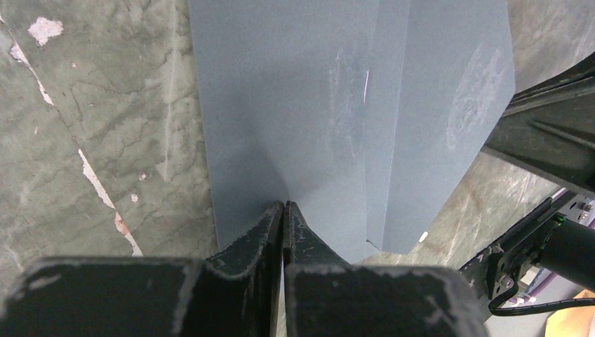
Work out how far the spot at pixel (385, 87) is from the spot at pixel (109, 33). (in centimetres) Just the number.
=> 12.7
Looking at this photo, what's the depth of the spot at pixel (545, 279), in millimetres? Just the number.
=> 435
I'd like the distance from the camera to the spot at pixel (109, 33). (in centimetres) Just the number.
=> 9.7
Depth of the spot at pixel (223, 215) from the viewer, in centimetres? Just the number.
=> 13.9
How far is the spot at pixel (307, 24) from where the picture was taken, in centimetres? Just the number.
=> 12.9
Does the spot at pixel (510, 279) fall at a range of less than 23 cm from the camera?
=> nope
